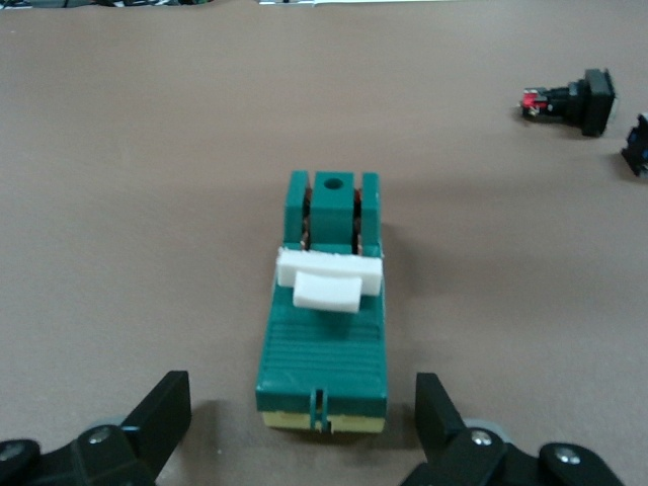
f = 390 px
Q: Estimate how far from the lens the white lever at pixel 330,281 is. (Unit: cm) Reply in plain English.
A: It's roughly 13.9 cm from the lens.
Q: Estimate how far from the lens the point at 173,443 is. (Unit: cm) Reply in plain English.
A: It's roughly 13.5 cm from the lens.
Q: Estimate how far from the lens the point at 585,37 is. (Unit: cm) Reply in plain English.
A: It's roughly 46.5 cm from the lens.
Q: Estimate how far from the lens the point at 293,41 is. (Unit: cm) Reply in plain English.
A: It's roughly 47.2 cm from the lens.
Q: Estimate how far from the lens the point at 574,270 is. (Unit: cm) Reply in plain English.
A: It's roughly 20.1 cm from the lens.
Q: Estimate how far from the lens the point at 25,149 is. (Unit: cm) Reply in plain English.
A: It's roughly 29.8 cm from the lens.
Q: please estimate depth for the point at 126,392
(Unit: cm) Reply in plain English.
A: Somewhere near 15.7 cm.
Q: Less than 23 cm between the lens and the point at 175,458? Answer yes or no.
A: Yes.
